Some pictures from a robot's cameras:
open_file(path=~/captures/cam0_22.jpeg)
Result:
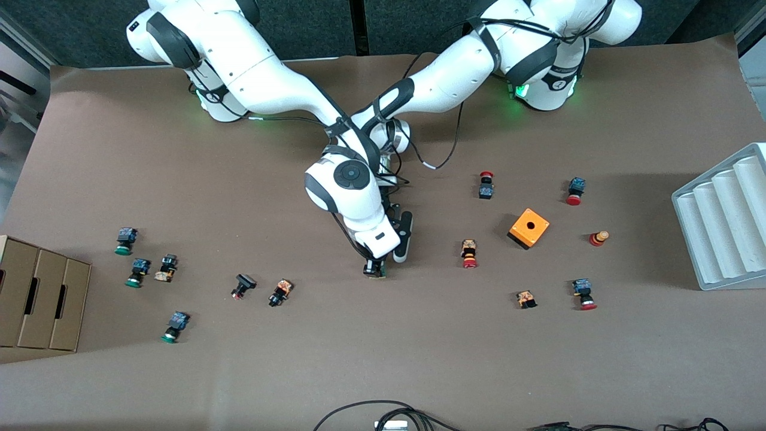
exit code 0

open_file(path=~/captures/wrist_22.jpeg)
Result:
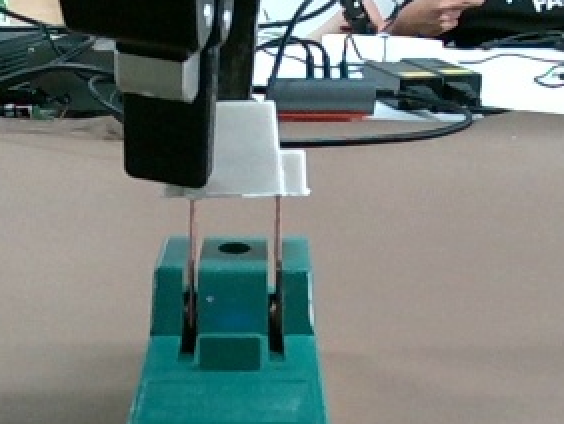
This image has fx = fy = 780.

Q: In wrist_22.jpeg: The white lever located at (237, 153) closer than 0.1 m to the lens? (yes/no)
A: no
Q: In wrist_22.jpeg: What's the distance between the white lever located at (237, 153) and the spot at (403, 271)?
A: 0.136 m
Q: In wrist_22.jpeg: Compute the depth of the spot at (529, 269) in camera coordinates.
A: 0.334 m
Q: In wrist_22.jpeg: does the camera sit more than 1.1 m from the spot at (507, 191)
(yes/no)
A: no
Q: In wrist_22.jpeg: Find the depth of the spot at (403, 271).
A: 0.332 m
